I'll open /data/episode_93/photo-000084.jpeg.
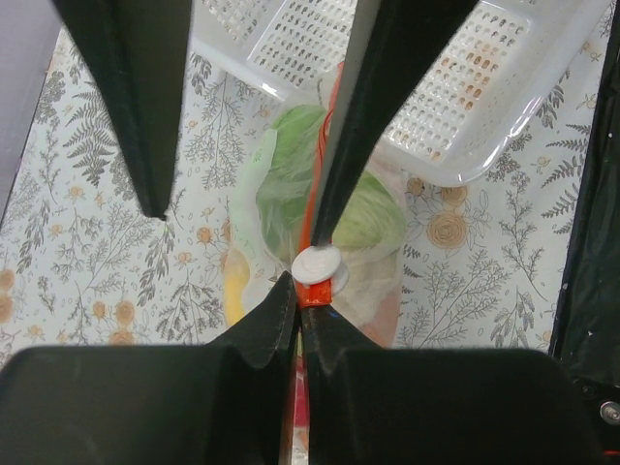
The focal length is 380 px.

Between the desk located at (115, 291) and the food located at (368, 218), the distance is 16.0 in.
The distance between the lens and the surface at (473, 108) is 15.7 in.
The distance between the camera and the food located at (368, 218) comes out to 7.6 in.
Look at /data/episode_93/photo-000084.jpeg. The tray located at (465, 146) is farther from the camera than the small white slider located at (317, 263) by 11.3 in.
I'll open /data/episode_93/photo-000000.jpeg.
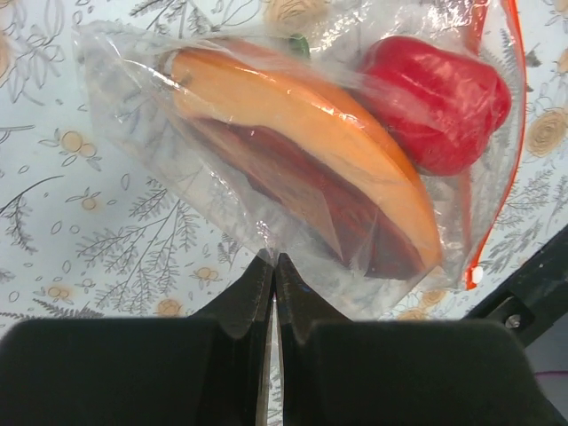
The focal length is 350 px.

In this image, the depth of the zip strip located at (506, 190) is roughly 12.3 in.
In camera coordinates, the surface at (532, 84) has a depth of 10.6 in.
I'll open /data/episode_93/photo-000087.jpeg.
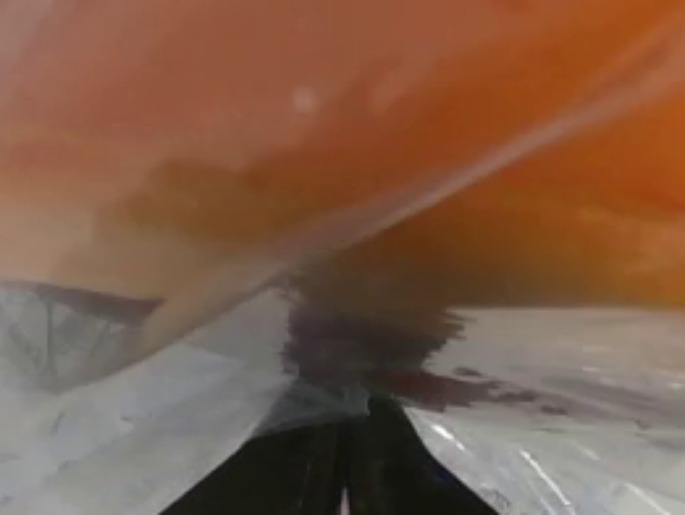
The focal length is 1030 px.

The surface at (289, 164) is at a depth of 3.9 in.
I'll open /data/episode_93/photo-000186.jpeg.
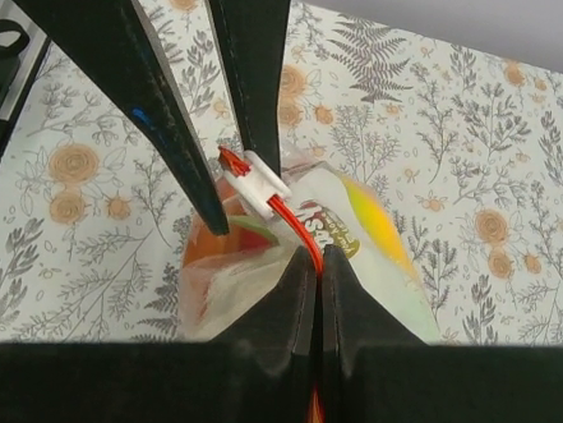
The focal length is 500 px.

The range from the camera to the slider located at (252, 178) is 5.0 in.
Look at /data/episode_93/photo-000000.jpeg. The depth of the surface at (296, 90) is 6.6 in.
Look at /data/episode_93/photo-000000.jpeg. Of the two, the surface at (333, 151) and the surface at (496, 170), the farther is the surface at (496, 170).
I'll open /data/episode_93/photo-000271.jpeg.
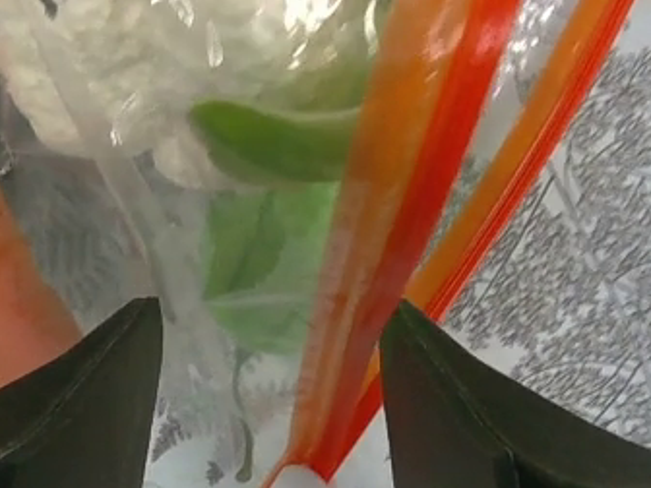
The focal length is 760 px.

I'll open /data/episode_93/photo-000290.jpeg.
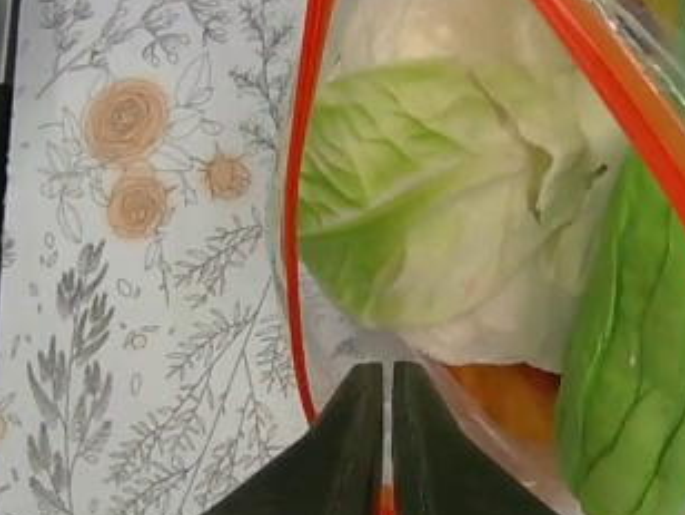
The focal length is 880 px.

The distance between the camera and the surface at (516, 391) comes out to 8.7 in.
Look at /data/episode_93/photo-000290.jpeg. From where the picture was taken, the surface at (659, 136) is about 4.6 in away.
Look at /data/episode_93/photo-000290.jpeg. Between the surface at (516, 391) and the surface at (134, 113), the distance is 9.0 in.
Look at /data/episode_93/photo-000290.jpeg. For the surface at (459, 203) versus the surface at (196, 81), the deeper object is the surface at (196, 81).
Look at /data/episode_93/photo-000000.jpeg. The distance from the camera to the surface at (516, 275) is 14.6 in.
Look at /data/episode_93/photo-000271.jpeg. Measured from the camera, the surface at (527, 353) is 8.1 in away.
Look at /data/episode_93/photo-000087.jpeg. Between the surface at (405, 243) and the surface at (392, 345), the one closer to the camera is the surface at (405, 243).
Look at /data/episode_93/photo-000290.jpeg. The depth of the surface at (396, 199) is 7.2 in.
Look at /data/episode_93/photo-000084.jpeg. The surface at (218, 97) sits 18.9 in from the camera.
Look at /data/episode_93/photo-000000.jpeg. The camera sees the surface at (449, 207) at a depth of 11.6 in.
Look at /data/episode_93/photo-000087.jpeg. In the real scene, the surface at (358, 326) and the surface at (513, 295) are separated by 0.8 in, point to point.
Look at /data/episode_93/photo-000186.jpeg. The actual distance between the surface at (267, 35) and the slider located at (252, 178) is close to 1.4 in.
